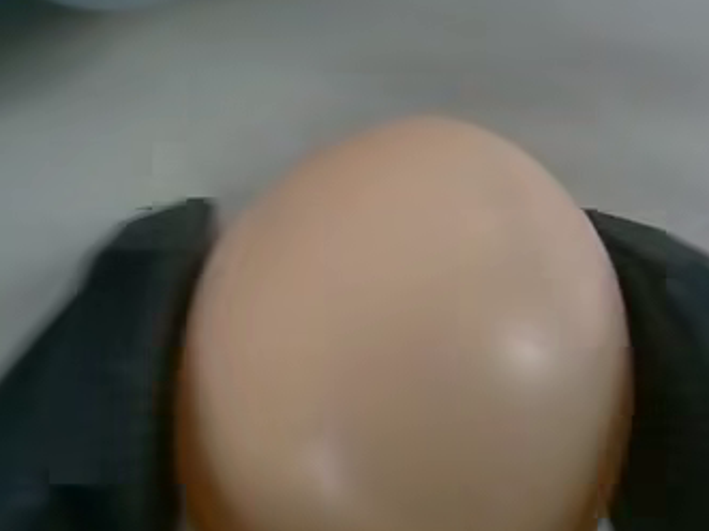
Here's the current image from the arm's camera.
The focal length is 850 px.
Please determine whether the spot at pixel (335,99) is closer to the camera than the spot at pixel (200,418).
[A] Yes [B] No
B
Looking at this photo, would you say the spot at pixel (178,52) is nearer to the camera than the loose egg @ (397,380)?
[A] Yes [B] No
B
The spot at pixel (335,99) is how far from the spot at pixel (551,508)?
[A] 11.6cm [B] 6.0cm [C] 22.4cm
B
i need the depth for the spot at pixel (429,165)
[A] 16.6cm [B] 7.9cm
B
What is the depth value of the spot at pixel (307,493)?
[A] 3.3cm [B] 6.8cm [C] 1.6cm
B
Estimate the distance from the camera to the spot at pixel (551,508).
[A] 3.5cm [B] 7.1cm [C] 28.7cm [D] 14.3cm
B
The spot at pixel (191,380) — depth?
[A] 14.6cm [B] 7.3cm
B
